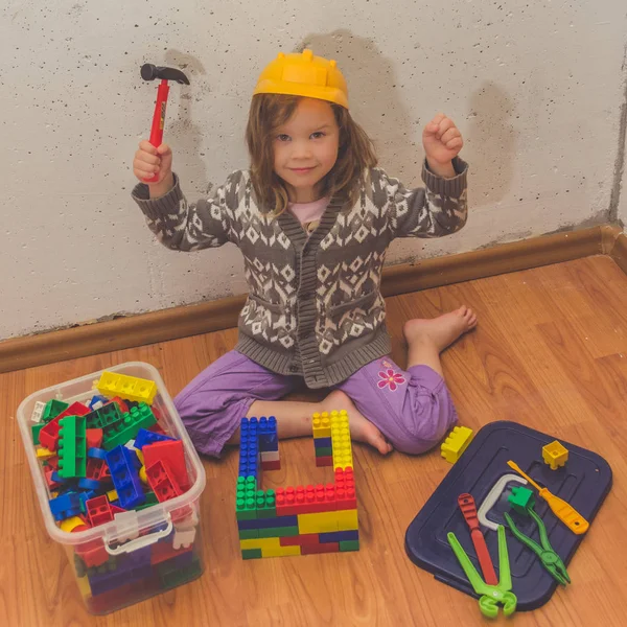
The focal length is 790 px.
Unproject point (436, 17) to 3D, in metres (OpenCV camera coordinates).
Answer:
(0.17, -0.42, 1.13)

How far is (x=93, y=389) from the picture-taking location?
1122 millimetres

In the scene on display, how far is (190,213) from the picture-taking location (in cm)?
111

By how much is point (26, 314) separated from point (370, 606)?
0.72m

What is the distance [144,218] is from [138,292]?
143 millimetres

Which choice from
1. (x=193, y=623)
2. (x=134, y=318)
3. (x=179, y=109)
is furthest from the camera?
(x=134, y=318)

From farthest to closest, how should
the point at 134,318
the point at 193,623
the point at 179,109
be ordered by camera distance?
the point at 134,318 > the point at 179,109 > the point at 193,623

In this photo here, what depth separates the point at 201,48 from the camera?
108 cm

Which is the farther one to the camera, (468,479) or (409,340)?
(409,340)

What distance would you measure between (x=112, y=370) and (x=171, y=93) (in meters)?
0.40

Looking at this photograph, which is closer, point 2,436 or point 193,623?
point 193,623

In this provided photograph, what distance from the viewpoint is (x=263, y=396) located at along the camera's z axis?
1185 mm

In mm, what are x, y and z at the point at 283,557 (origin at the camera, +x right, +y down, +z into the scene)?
(-38, 309, 1005)

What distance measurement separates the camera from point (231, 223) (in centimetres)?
111

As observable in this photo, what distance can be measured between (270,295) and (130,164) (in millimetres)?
280

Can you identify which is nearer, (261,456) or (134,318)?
(261,456)

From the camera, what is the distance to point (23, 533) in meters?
1.06

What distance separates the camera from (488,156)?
1.28m

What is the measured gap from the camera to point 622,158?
4.40ft

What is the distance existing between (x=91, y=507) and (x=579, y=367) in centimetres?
74

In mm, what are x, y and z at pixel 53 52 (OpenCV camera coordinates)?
(-343, -344, 1048)

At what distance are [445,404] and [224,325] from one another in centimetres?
43

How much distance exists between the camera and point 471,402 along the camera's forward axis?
118 cm
